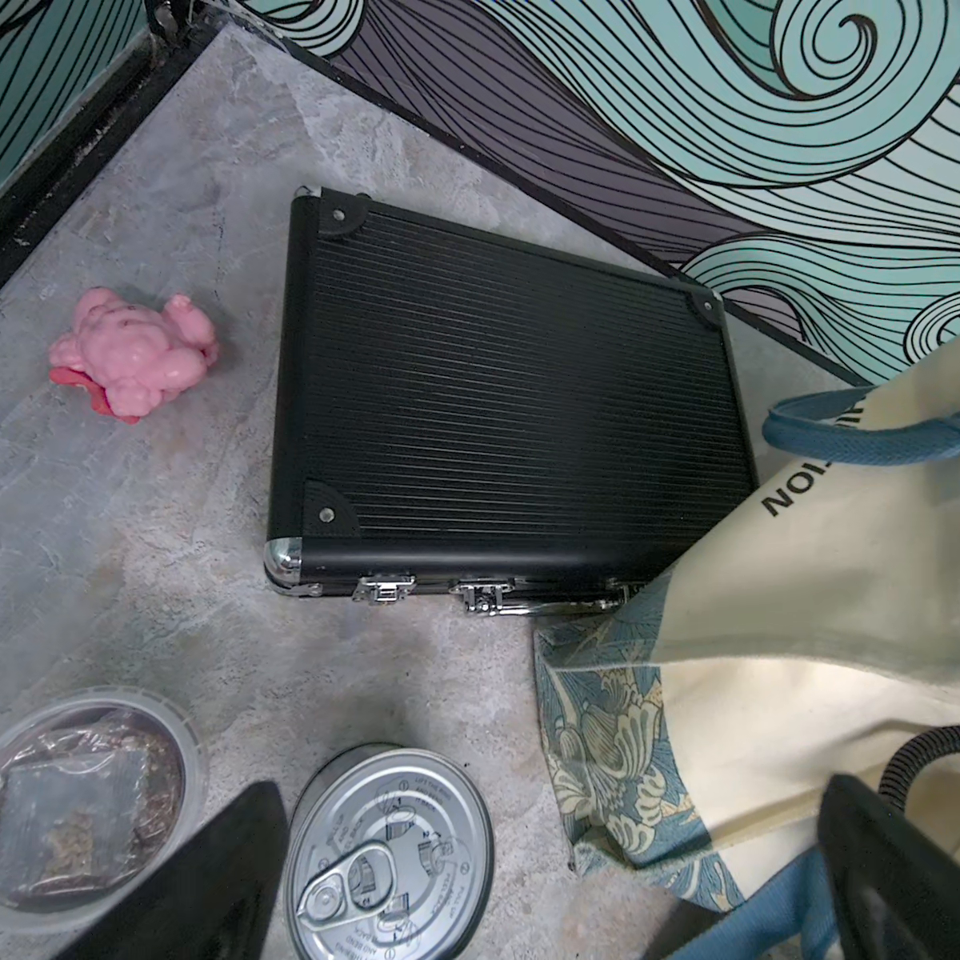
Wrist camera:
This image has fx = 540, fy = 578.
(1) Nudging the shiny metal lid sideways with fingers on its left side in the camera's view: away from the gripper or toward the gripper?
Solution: toward the gripper
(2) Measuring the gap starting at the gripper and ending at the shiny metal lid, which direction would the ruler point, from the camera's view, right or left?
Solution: left
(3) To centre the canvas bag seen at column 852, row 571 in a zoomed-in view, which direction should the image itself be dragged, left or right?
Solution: left
